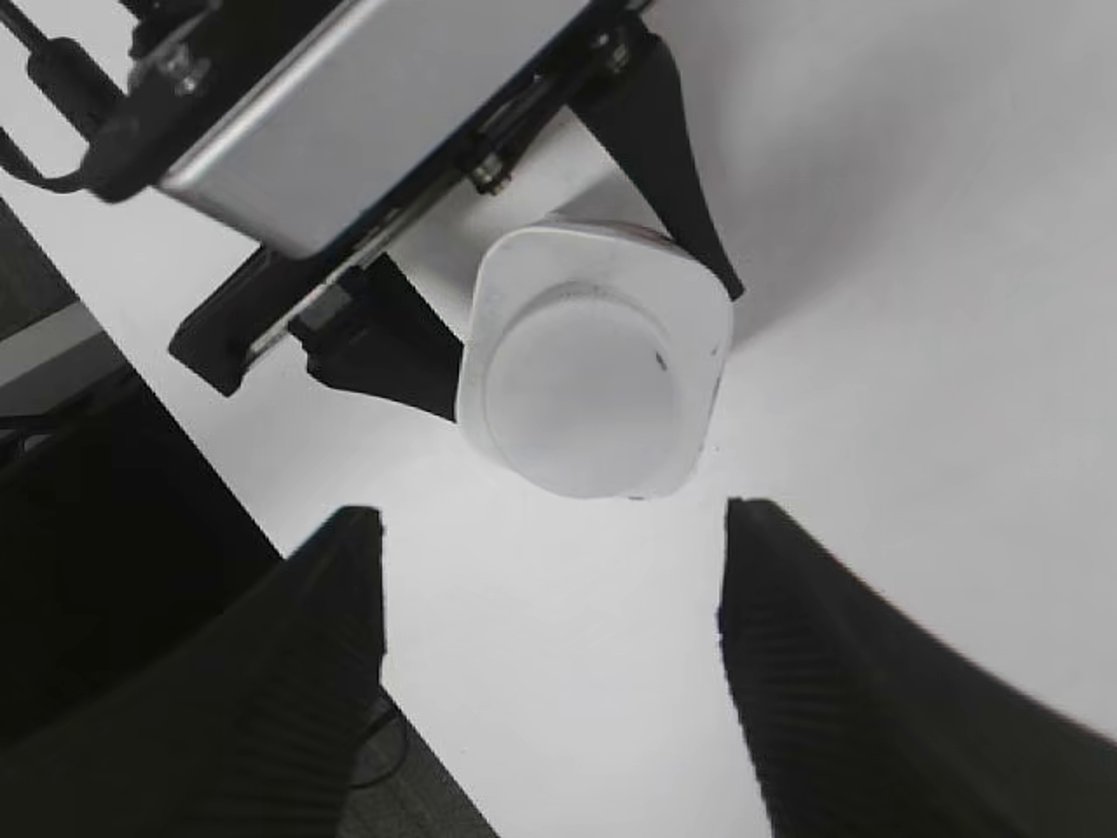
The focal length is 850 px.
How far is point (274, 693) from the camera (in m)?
0.079
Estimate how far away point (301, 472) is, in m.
0.308
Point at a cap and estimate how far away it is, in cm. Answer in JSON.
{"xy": [576, 367], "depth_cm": 16.9}
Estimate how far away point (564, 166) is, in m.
0.273
